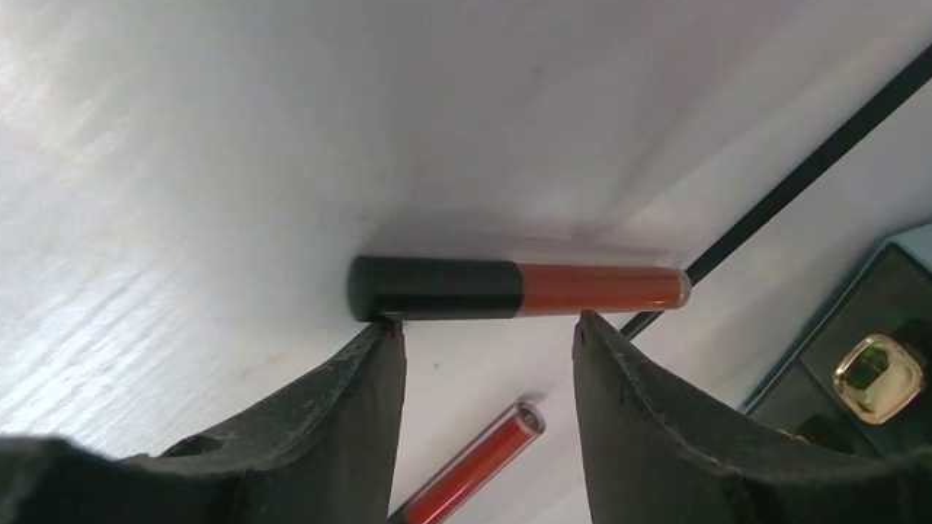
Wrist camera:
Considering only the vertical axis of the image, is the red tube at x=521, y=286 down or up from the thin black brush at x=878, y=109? Down
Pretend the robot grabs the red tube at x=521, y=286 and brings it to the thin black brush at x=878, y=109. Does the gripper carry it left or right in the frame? Right
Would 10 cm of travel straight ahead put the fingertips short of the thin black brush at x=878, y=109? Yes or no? No
